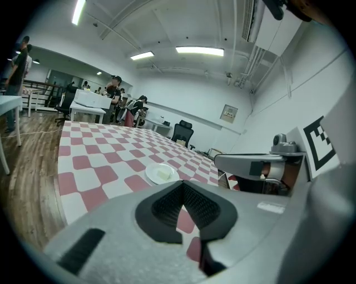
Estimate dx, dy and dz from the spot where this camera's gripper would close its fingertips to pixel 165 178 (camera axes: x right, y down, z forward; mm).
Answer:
(-69, 106, 218)

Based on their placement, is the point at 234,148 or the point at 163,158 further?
the point at 234,148

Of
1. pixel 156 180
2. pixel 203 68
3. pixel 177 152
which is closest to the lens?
pixel 156 180

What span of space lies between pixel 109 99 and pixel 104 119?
1.412ft

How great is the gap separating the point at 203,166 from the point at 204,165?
1.30 inches

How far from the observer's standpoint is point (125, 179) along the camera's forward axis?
9.55 inches

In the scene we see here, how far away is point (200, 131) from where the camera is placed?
292.6cm

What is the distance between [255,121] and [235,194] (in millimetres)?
2708

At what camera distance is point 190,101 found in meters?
2.965

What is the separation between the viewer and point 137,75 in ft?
12.010

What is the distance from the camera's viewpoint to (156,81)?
3.490 metres

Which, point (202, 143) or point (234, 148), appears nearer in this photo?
point (234, 148)

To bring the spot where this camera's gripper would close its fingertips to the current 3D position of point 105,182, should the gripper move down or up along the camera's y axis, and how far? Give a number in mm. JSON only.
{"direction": "down", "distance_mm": 73}

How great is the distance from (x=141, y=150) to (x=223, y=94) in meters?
3.182

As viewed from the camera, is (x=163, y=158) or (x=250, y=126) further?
(x=250, y=126)

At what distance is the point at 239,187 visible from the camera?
4.70 inches

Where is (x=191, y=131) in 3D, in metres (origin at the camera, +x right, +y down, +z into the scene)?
(0.313, -0.234, 2.178)

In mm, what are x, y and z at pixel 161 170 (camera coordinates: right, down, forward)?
(-90, 141, 374)

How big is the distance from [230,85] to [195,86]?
129.8cm

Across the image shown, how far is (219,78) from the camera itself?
2.498 m

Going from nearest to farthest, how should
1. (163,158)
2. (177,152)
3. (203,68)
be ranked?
(163,158)
(177,152)
(203,68)

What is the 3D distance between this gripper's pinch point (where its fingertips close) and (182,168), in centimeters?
38.9

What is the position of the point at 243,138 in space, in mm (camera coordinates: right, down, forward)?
(1892, -66, 2154)

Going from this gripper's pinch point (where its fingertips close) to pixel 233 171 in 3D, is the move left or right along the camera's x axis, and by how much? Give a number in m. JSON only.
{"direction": "right", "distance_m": 0.067}

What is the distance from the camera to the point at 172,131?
3313 mm

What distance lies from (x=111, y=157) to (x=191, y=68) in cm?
359.9

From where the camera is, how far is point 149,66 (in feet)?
10.229
